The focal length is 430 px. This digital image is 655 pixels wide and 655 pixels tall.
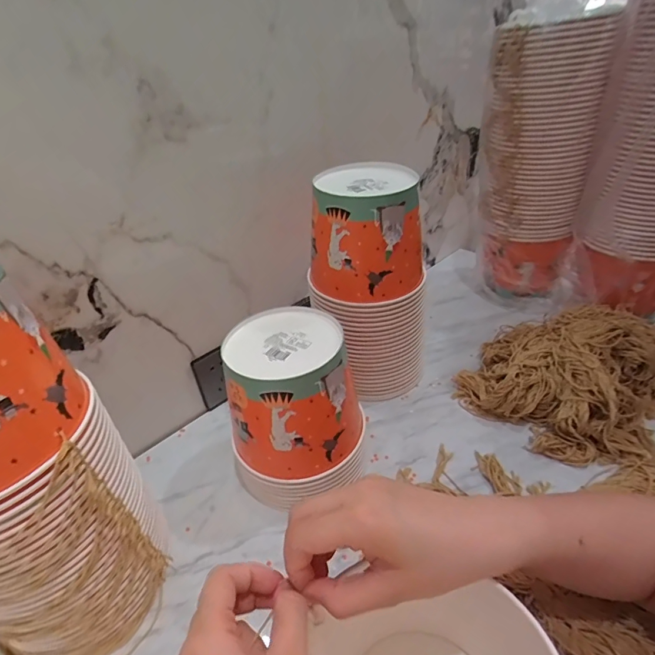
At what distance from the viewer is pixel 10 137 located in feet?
1.277

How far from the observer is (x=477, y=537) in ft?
0.883

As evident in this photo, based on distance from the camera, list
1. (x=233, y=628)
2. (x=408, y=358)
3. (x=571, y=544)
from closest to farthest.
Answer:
(x=233, y=628), (x=571, y=544), (x=408, y=358)

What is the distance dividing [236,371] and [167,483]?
0.228 m

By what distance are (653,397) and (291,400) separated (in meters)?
0.500

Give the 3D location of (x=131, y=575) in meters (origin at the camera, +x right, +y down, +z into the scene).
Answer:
(-0.185, 0.235, 0.405)

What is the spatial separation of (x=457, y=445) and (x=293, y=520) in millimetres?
325

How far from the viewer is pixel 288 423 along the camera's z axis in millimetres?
431

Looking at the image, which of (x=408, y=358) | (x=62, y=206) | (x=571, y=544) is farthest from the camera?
(x=408, y=358)

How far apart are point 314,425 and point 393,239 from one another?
234mm

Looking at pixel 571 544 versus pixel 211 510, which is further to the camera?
pixel 211 510

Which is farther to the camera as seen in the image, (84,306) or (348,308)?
(348,308)

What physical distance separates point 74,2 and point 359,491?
46.9 cm

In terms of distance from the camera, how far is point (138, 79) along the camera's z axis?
1.429 ft

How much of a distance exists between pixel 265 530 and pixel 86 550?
0.191 meters

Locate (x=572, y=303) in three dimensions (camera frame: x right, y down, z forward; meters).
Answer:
(0.401, -0.039, 0.698)

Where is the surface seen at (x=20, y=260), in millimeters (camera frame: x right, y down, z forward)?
(-300, -65, 418)

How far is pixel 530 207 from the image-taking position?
708mm

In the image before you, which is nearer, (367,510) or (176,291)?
(367,510)

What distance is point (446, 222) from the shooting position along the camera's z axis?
94.2 cm

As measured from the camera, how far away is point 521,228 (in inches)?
28.41

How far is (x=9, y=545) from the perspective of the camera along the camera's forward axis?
1.016 feet

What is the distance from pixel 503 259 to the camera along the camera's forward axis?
29.63 inches
